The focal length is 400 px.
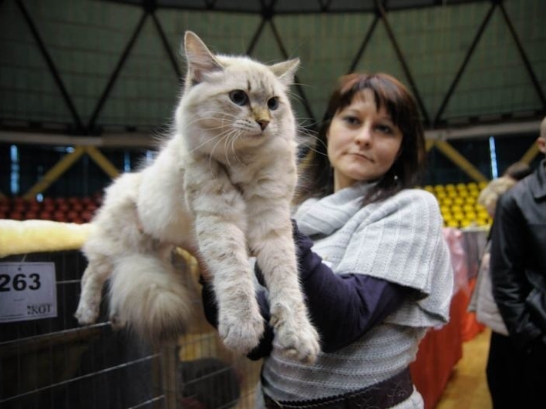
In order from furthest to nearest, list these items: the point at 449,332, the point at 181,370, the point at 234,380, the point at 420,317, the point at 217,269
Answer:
the point at 449,332 → the point at 234,380 → the point at 181,370 → the point at 420,317 → the point at 217,269

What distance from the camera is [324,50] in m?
2.40

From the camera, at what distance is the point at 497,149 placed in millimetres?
2288

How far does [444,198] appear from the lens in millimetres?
3533

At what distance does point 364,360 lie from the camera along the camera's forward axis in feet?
2.72

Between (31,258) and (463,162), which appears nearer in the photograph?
(31,258)

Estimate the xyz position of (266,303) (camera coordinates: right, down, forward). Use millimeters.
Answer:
(-13, 199, 801)

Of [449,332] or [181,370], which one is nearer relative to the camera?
[181,370]

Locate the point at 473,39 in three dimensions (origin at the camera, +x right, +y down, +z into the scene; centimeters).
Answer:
(128, -106, 252)

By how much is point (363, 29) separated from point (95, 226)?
208cm

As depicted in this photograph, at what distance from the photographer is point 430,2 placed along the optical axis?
2.50 m

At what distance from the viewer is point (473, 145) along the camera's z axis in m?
2.41

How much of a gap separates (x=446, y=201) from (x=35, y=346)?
11.5 feet

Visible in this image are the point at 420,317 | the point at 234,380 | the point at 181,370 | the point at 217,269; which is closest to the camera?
the point at 217,269

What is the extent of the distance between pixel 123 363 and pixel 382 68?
2639 millimetres

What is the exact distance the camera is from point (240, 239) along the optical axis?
2.18 feet

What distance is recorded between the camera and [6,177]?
4.09ft

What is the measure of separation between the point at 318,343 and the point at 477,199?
241 cm

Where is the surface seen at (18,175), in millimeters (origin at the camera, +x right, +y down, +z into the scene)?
(-836, -97, 1343)

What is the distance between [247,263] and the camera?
67 centimetres

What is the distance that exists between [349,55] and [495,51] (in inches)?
37.3

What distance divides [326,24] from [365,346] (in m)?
2.12

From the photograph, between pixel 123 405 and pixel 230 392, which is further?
pixel 230 392
